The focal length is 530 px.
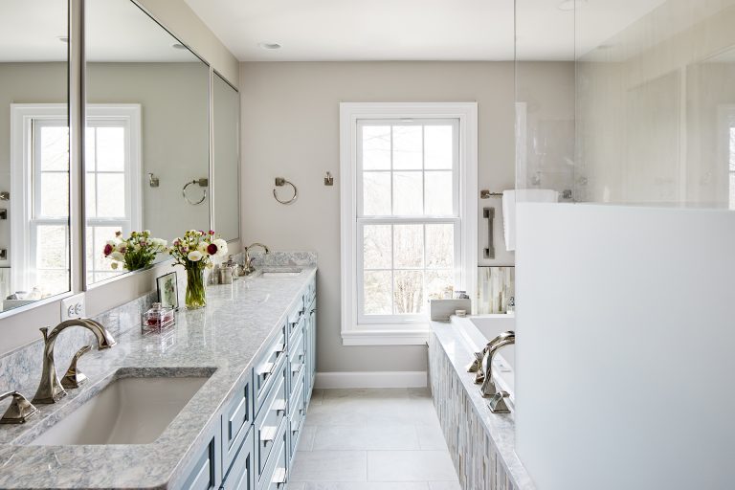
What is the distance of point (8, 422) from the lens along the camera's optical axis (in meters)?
1.17

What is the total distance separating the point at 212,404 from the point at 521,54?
121cm

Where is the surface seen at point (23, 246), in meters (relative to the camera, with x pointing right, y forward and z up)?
(-0.95, 1.45, 0.00)

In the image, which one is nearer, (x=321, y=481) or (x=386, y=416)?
(x=321, y=481)

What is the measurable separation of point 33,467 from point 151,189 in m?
1.55

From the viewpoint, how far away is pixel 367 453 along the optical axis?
298cm

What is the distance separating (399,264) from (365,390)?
0.99 m

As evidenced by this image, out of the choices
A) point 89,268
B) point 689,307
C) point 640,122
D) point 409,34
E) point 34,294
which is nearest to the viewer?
point 689,307

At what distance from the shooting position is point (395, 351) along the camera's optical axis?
13.3 ft

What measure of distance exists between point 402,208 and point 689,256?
3.35 meters

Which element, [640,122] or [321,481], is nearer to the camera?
[640,122]

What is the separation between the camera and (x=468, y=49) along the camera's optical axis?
365 centimetres

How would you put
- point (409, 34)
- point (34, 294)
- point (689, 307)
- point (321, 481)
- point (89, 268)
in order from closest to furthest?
point (689, 307), point (34, 294), point (89, 268), point (321, 481), point (409, 34)

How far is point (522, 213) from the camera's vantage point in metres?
1.39

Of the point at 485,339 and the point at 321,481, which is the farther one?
the point at 485,339

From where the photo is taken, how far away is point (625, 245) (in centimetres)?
86

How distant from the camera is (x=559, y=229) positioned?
45.2 inches

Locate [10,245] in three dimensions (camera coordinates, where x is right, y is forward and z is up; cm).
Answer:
(-96, 141, 0)

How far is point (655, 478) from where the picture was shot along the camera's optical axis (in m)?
0.77

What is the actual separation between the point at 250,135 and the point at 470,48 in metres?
1.71

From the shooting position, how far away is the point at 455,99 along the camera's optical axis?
155 inches

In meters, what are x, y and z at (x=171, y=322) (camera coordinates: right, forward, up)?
(-0.79, 2.13, -0.32)

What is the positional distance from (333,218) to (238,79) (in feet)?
4.09
